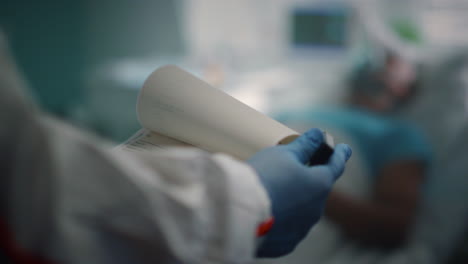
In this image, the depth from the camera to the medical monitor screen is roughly 3.192 meters.
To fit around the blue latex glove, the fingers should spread 0.111 meters.
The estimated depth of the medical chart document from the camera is 0.670 meters.
